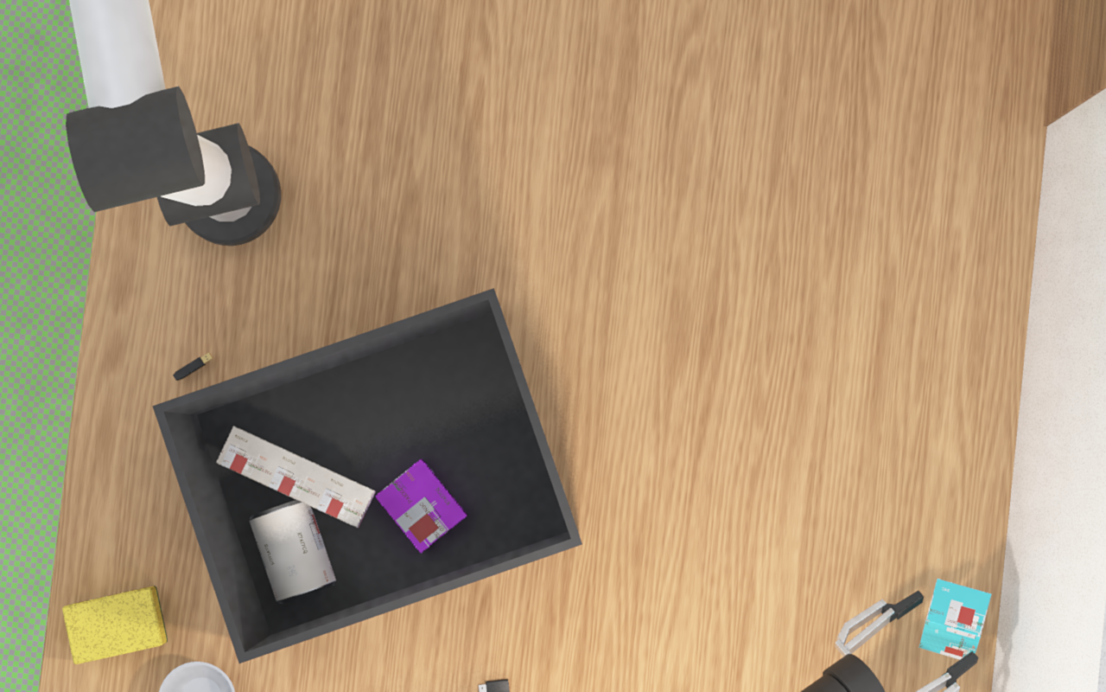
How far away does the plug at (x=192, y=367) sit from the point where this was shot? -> 8.3 feet, roughly.
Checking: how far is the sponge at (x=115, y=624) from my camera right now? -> Maybe 8.2 feet.
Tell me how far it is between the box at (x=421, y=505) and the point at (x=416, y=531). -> Looks like 0.1 feet.
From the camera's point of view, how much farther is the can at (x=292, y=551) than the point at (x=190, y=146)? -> Just about 1.8 feet.
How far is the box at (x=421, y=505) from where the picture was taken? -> I'd estimate 8.2 feet.
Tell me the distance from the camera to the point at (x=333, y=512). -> Estimated at 8.0 feet.
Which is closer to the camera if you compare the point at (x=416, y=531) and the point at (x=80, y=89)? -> Should be the point at (x=416, y=531).
